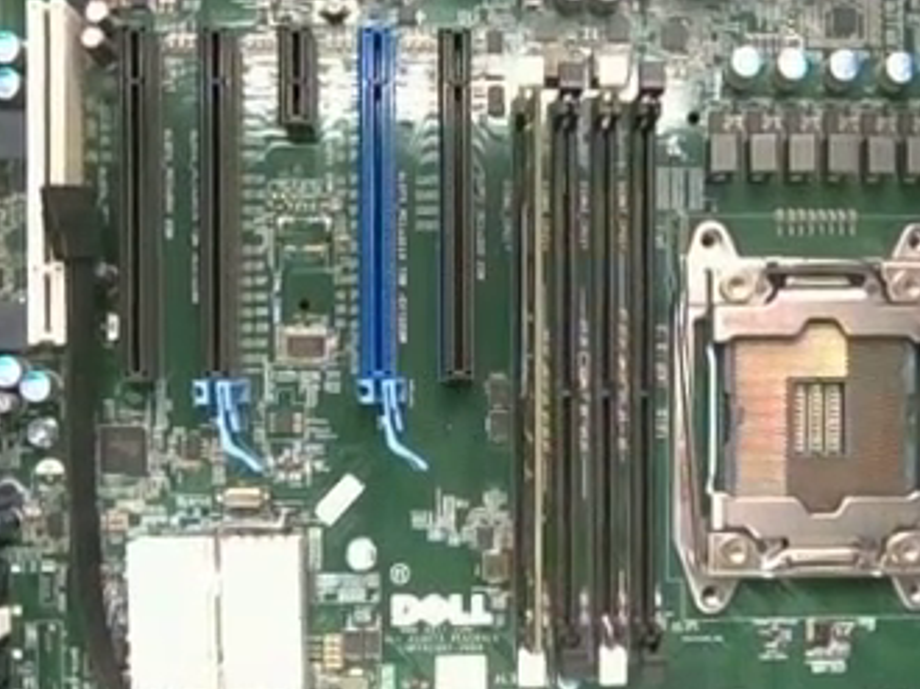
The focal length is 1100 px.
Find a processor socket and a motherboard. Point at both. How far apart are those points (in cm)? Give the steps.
Processor socket: pixel (815, 364), depth ≈ 28.8 cm
Motherboard: pixel (561, 350), depth ≈ 28.7 cm
Difference in the image plane ≈ 6.7 cm
Depth difference = 28.8 − 28.7 = 0.1 cm
Straight-line distance = √(difference in the image plane² + depth difference²) = √(6.7² + 0.1²) = 6.7 cm
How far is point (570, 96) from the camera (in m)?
0.272
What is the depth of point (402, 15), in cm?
28.6
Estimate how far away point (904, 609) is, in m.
0.294
